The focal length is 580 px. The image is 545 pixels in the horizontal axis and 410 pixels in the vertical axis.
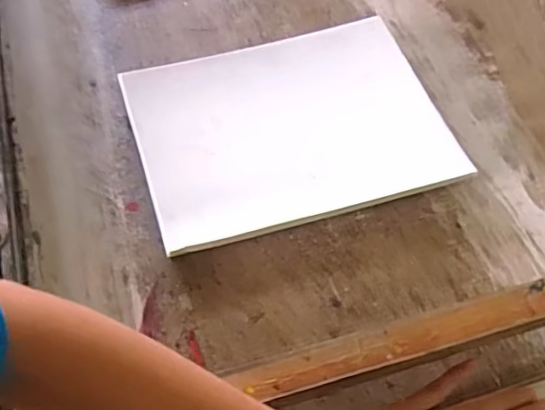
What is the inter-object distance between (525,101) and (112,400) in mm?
466

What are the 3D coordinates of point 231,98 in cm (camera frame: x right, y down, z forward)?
(-3.9, -10.1, 54.7)

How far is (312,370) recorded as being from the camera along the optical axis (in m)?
0.387

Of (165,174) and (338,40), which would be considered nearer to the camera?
(165,174)

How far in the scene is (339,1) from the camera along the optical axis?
25.60 inches

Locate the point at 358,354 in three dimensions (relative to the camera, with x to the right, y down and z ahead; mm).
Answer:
(58, 101, 392)

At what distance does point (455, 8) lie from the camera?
0.636 meters

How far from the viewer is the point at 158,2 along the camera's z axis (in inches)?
25.02

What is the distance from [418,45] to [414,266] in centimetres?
25.5

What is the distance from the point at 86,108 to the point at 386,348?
0.356 metres

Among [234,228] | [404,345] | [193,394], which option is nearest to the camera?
[193,394]

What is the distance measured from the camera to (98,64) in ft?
1.921

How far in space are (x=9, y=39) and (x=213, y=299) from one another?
1.195ft

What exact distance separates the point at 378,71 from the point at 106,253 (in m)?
0.301

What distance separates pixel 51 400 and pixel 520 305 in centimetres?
31.1

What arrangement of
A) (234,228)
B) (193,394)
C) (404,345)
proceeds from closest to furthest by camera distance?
(193,394)
(404,345)
(234,228)

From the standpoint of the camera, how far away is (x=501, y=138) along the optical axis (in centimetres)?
54.4

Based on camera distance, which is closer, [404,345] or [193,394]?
[193,394]

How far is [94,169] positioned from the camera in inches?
20.41

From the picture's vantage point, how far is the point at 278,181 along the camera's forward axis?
1.667ft

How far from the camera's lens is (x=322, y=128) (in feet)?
1.751

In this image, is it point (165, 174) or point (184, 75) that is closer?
point (165, 174)

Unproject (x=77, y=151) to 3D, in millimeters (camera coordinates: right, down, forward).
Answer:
(-177, -48, 525)
